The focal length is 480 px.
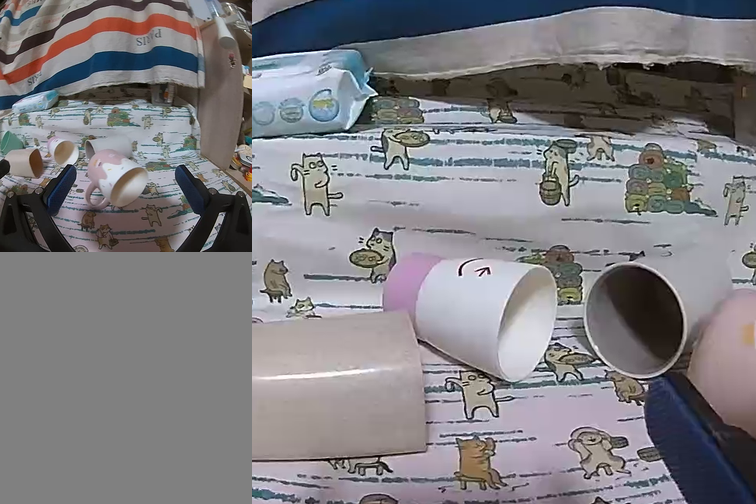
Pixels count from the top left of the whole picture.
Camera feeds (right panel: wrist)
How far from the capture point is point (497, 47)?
1.326 ft

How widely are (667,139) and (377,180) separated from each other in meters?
0.262

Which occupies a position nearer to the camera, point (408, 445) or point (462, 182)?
point (408, 445)

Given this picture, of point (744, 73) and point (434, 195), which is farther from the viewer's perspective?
point (744, 73)

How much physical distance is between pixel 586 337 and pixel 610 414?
9.9cm

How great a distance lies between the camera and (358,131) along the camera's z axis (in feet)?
1.230

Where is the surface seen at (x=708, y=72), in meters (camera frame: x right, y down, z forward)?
(0.276, -0.230, 0.560)

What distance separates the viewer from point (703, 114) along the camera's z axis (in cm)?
54.6

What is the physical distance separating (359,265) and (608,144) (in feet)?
0.773

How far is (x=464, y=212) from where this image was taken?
387mm

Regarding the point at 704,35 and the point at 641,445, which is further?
the point at 704,35

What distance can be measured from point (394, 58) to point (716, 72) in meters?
0.415

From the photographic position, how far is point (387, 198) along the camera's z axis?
0.369 meters

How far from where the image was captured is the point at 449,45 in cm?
40.5

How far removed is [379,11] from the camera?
1.264ft

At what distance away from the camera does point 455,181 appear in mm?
377

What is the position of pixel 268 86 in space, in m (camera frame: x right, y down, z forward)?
(-0.182, -0.131, 0.325)
